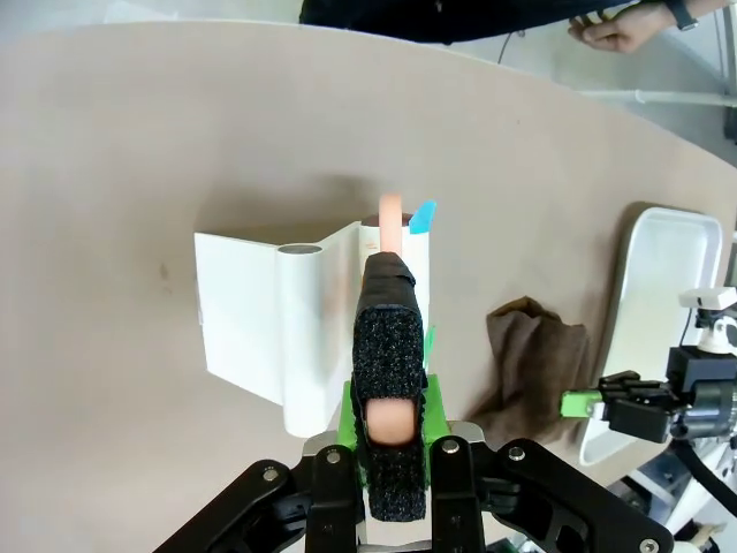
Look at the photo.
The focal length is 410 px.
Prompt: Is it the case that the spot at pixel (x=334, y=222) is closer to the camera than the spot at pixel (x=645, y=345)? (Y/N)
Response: Y

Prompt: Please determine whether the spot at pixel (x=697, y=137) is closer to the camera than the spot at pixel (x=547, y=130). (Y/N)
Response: N

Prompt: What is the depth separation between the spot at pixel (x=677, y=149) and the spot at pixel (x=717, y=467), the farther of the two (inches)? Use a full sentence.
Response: The depth of the spot at pixel (x=717, y=467) exceeds that of the spot at pixel (x=677, y=149) by 46.4 inches.

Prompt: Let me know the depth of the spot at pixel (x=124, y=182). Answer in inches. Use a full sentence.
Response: Looking through the camera, the spot at pixel (x=124, y=182) is about 9.0 inches away.

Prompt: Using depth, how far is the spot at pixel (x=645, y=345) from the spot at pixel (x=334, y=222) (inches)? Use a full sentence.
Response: A straight line from the spot at pixel (x=645, y=345) to the spot at pixel (x=334, y=222) would be 19.8 inches long.

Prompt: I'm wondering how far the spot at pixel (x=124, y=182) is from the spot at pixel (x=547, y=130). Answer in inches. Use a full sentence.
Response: The Euclidean distance from the spot at pixel (x=547, y=130) to the spot at pixel (x=124, y=182) measures 13.8 inches.

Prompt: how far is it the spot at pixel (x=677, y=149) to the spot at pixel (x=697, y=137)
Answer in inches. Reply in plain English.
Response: Straight-line distance, the spot at pixel (x=677, y=149) to the spot at pixel (x=697, y=137): 91.7 inches.

